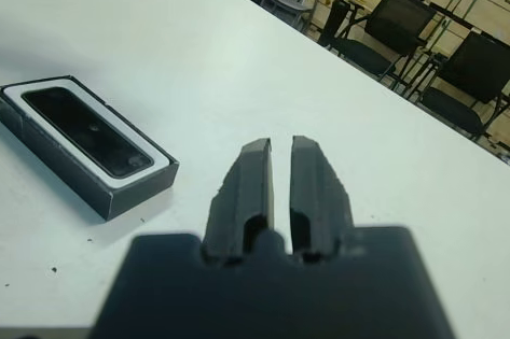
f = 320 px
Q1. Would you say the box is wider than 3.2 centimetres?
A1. yes

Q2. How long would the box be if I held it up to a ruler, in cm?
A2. 10.8

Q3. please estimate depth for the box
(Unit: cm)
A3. 17.8

